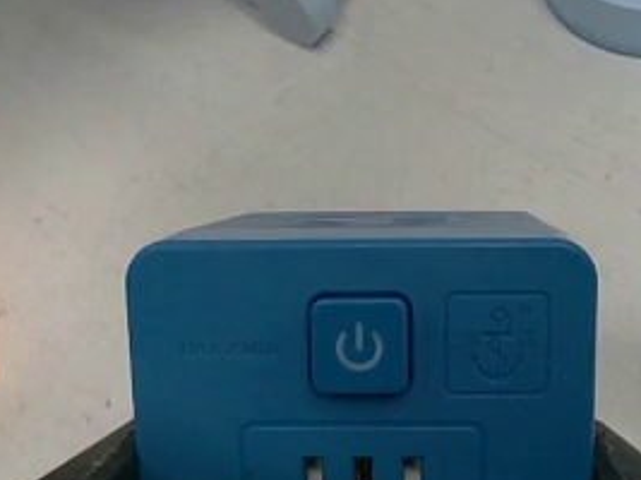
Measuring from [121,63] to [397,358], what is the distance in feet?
1.218

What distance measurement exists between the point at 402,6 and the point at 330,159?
0.281ft

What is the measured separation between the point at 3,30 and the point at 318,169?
0.604 feet

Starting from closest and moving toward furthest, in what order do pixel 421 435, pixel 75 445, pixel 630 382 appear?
pixel 421 435 < pixel 630 382 < pixel 75 445

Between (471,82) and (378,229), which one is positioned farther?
(471,82)

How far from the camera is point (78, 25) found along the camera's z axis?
1.560 ft

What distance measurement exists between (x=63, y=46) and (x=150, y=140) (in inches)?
2.97

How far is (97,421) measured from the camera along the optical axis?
1.228 feet

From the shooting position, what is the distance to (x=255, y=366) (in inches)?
4.63

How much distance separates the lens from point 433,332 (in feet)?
0.375

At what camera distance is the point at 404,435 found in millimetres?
115

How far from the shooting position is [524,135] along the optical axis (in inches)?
15.53

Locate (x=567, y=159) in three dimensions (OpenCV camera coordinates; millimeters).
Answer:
(102, -33, 385)

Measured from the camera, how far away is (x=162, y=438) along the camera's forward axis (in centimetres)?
12.0

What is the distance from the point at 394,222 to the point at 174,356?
0.137 ft

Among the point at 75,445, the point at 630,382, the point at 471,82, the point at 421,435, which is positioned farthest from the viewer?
the point at 471,82

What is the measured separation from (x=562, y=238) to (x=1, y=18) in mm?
431

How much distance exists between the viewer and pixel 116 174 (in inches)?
16.88

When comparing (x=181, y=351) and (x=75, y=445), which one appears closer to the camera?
(x=181, y=351)

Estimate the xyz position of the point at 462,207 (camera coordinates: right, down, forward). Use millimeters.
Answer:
(58, -13, 385)

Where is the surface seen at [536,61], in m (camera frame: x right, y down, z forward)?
(0.094, -0.077, 0.411)

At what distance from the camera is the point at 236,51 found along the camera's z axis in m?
0.447
